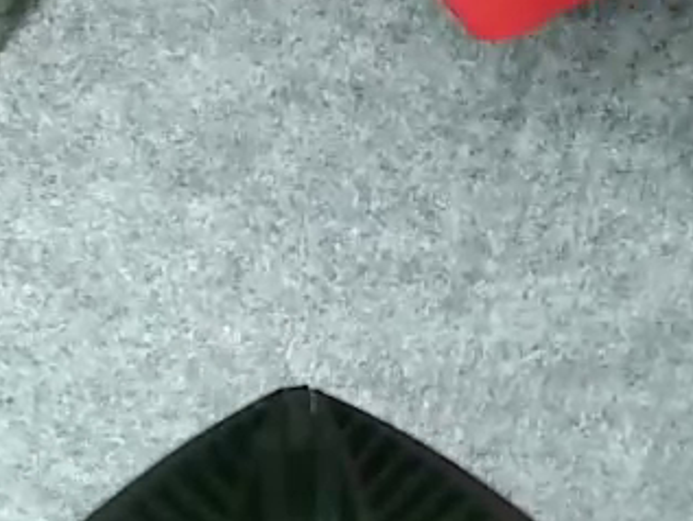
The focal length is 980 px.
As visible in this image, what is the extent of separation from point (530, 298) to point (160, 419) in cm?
9.0

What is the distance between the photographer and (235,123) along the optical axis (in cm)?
21.0

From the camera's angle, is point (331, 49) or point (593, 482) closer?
point (331, 49)

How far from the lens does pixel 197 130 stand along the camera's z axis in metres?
0.211

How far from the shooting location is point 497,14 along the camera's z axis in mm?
185

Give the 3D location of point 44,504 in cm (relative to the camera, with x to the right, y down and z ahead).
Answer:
(-7.2, 5.9, 24.0)

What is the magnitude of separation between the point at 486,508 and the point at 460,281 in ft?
0.374

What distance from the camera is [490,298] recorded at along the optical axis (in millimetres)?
217

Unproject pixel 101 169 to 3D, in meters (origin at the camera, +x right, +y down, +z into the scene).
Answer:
(-0.053, -0.020, 0.215)

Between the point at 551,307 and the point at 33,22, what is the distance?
0.413ft

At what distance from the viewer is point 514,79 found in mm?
204

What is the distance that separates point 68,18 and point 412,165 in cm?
7.8

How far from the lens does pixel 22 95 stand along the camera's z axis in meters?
0.211

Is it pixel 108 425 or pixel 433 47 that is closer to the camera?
pixel 433 47

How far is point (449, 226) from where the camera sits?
213mm

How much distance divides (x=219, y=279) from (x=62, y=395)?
0.048 meters

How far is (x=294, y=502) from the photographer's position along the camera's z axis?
0.386ft

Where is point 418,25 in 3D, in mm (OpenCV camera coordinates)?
(15, -48, 202)

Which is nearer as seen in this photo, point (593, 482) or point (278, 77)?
point (278, 77)

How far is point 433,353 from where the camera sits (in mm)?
222

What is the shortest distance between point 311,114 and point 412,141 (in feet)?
0.072
